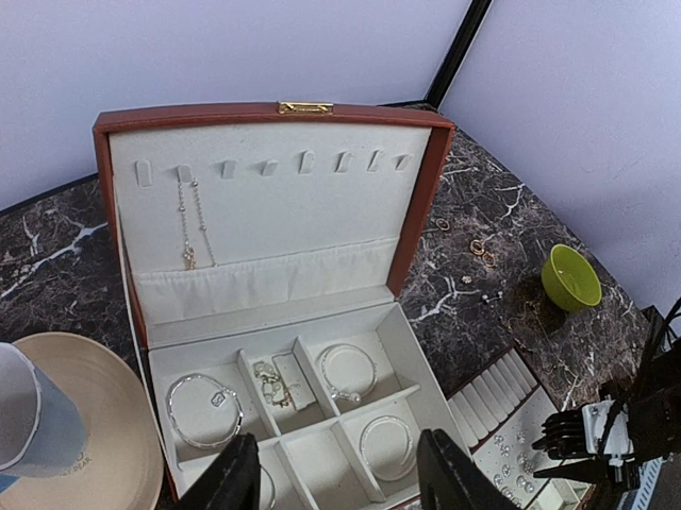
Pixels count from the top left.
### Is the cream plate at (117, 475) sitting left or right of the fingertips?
The answer is left.

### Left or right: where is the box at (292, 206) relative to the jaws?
The answer is left.

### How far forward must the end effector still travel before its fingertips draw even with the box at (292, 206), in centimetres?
Estimated 18.1 cm.

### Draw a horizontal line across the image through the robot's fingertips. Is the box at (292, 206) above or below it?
The box at (292, 206) appears above the robot's fingertips in the image.

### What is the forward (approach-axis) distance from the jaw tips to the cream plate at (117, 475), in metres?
0.068 m more.

